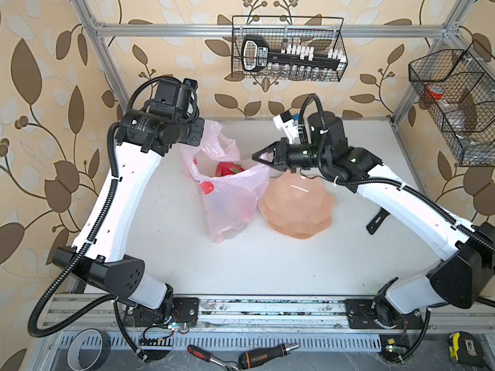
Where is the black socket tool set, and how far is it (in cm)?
(256, 54), 85.0 cm
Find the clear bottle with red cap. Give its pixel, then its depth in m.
(456, 116), 0.803 m
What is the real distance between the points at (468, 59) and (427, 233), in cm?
63.7
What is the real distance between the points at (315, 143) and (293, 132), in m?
0.100
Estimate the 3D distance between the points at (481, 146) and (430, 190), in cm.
46.6
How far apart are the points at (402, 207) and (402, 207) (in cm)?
0.1
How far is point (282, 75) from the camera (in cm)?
90.4
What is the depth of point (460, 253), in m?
0.408
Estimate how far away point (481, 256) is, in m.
0.407
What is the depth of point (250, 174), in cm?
65.7
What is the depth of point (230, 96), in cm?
117.5
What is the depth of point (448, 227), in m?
0.442
